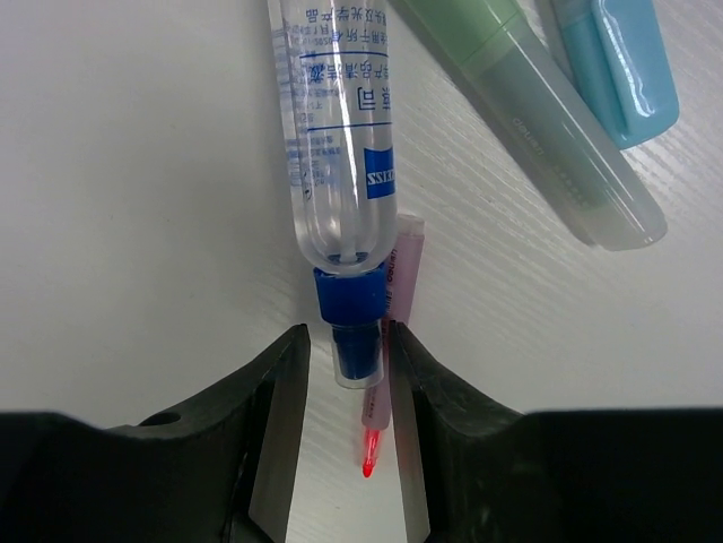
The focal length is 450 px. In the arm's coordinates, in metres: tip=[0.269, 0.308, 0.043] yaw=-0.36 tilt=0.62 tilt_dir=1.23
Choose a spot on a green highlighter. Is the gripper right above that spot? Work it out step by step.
Green highlighter: pixel (531, 126)
Where the gripper would land: (348, 332)
Gap right in the image ≈ 0.056 m
Gap up in the image ≈ 0.065 m
Image right, in the arm's axes = (cos(yaw), sin(yaw)) = (cos(-0.36), sin(-0.36)) = (0.936, -0.352)
Image up, in the arm's axes = (-sin(yaw), cos(yaw)) = (0.352, 0.936)
Move = gap right × image right + gap up × image up = 0.056 × (0.936, -0.352) + 0.065 × (0.352, 0.936) = (0.075, 0.041) m
Target = tip + move = (0.269, 0.308) + (0.075, 0.041) = (0.344, 0.349) m
Distance to move = √(0.075² + 0.041²) = 0.085 m
Lined up (within 0.02 m)? 0.085 ≥ 0.02, so no
